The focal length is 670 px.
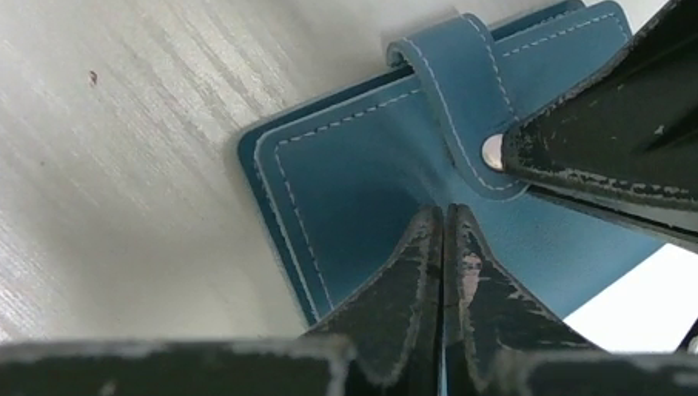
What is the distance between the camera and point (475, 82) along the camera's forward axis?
0.147 meters

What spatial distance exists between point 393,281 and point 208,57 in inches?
2.79

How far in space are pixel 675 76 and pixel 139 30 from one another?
4.19 inches

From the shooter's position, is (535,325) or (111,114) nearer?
(535,325)

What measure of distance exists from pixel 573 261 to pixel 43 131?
124 mm

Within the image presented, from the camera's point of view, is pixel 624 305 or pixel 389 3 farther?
pixel 624 305

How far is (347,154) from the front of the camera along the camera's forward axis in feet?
0.478

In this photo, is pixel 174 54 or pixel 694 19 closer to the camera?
pixel 694 19

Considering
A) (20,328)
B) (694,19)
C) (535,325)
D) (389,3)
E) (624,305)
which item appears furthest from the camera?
(624,305)

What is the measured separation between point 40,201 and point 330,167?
0.180ft

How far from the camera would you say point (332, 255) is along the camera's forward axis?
0.148m

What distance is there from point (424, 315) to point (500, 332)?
0.012 meters

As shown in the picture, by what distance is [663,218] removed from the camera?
0.362 feet

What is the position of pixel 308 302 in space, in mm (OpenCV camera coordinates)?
(-8, 23, 152)

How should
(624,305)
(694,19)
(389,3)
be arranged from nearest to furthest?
(694,19), (389,3), (624,305)

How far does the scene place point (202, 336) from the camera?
15.0cm

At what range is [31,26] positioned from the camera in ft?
0.432

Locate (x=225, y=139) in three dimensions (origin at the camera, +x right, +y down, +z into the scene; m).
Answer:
(-0.026, -0.013, 0.147)

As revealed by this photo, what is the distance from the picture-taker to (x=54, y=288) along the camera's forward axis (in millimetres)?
139

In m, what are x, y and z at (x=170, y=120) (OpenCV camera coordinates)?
(-0.036, -0.016, 0.143)

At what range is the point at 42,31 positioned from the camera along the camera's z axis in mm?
132

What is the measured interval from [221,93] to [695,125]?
9.6 cm

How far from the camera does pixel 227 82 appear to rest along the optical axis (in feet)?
0.480
